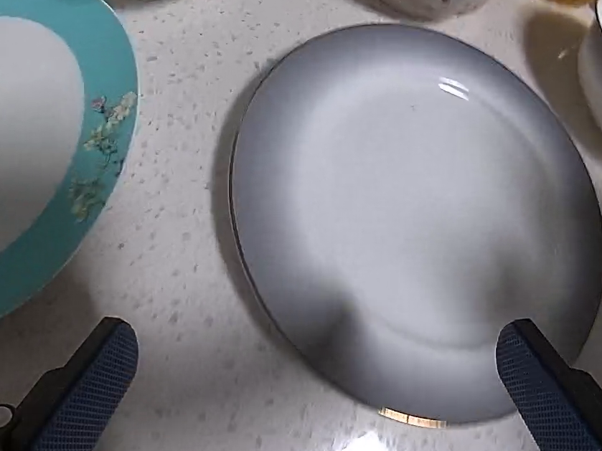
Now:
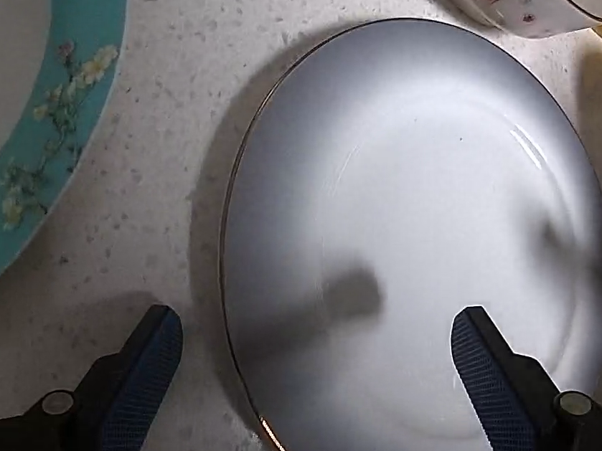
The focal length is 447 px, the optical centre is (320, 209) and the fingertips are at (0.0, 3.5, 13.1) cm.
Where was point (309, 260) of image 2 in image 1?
[304, 219]
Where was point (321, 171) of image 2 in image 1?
[300, 153]
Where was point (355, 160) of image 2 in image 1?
[327, 140]
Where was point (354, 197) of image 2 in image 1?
[333, 167]
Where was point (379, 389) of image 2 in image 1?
[392, 313]
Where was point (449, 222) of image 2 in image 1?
[414, 171]
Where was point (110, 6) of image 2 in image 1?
[124, 67]
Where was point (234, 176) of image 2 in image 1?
[232, 168]
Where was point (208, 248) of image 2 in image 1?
[225, 221]
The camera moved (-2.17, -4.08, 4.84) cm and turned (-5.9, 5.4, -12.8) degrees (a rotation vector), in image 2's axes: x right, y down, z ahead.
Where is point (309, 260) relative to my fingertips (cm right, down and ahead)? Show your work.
Match in image 1: (304, 219)
Lens distortion: small
With the camera's turn undone = (304, 219) rotated by (5.9, -5.4, 12.8) degrees = (265, 165)
Parallax in y = 165 - 260 = -95 px
Pixels from centre = 165 - 209 = -44 px
Depth = (focal length × move down - pixels from centre × move ahead) / parallax = (447 × (-4.08) - (-44) × 4.84) / (-95) = (-1823.76 - (-212.96)) / (-95) = -1610.8 / (-95) = 17.0 cm
Right of the camera = (x - centre x) × depth / focal length = (309 - 320) × 17.0 / 447 = -0.4 cm
Down from the camera = (y - centre y) × depth / focal length = (260 - 209) × 17.0 / 447 = 1.9 cm
Offset = (right, down, depth) - fingertips = (-0.4, 1.9, 17.0) - (0.0, 3.5, 13.1) = (-0.4, -1.6, 3.9) cm
Between the fingers? no
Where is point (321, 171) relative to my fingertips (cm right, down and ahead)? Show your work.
Match in image 1: (300, 153)
Lens distortion: small
With the camera's turn undone = (300, 153) rotated by (5.9, -5.4, 12.8) degrees = (276, 97)
Parallax in y = 97 - 171 = -74 px
Pixels from centre = 97 - 209 = -112 px
Depth = (focal length × move down - pixels from centre × move ahead) / parallax = (447 × (-4.08) - (-112) × 4.84) / (-74) = (-1823.76 - (-542.08)) / (-74) = -1281.68 / (-74) = 17.3 cm
Right of the camera = (x - centre x) × depth / focal length = (321 - 320) × 17.3 / 447 = 0.0 cm
Down from the camera = (y - centre y) × depth / focal length = (171 - 209) × 17.3 / 447 = -1.5 cm
Offset = (right, down, depth) - fingertips = (0.0, -1.5, 17.3) - (0.0, 3.5, 13.1) = (0.0, -5.0, 4.2) cm
Between the fingers? no
